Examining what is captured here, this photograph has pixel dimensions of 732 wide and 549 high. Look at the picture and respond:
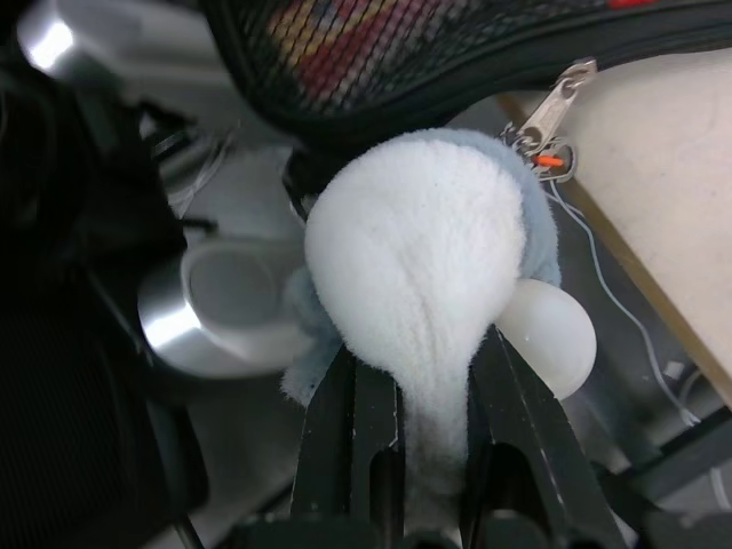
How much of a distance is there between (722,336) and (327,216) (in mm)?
152

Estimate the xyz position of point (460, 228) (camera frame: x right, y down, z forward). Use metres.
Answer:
(0.015, -0.007, 0.069)

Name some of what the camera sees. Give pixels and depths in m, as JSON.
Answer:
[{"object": "small white ball", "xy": [549, 337], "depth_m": 0.090}]

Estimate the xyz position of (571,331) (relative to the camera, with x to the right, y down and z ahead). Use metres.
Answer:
(0.043, 0.012, 0.092)

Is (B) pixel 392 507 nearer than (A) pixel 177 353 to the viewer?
Yes

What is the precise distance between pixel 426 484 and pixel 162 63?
34.9cm

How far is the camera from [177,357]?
26.6 centimetres

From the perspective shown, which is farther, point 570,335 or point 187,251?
point 187,251

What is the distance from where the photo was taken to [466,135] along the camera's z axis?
81 millimetres

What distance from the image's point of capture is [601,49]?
145 millimetres

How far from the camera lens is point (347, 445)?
6.1cm

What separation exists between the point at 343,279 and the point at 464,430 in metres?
0.03

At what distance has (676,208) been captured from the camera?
0.15 meters

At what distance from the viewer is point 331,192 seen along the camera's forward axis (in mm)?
76

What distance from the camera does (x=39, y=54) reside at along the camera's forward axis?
0.911ft

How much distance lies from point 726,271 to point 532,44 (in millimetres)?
101

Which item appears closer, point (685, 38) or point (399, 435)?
point (399, 435)

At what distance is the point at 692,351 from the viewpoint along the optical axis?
15.6 centimetres
